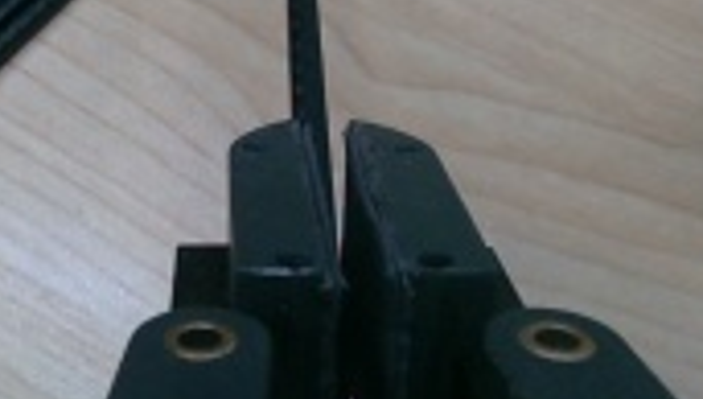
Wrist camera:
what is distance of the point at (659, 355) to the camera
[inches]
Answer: It's roughly 6.1 in from the lens.
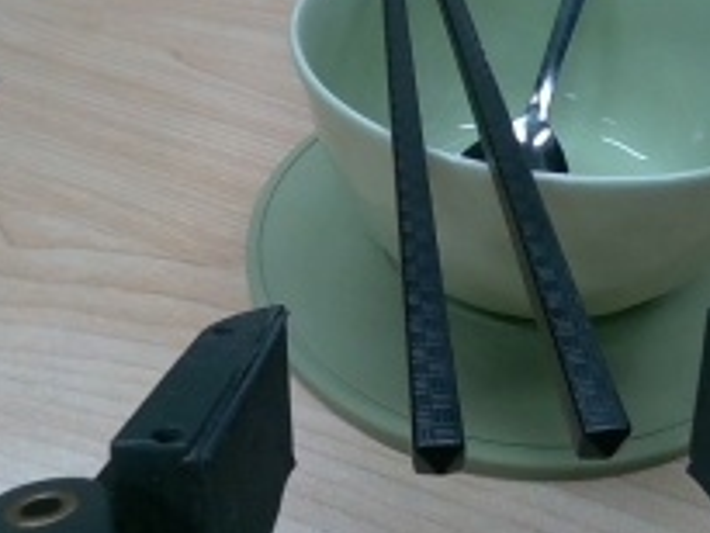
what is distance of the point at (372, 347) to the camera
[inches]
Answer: It's roughly 7.4 in from the lens.
